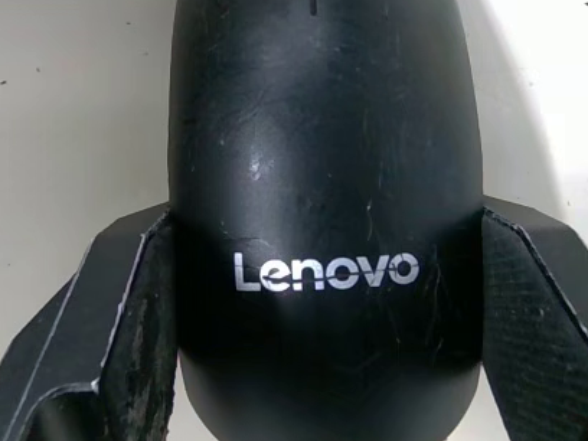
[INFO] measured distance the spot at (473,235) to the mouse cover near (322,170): 2.6 cm
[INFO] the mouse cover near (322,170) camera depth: 8.1 cm
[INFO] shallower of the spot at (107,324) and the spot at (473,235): The spot at (107,324)
